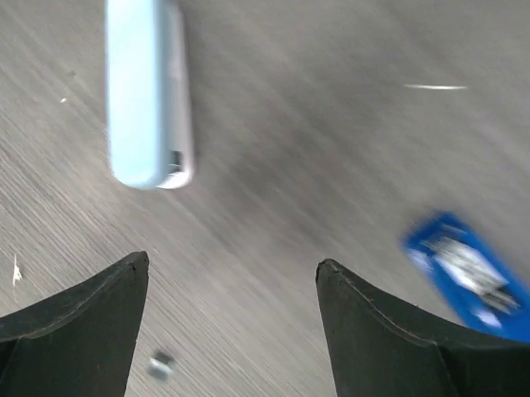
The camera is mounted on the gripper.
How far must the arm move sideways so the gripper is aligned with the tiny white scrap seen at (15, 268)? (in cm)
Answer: 15.5 centimeters to the left.
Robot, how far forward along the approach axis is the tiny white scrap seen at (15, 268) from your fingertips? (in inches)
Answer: 2.3 inches.
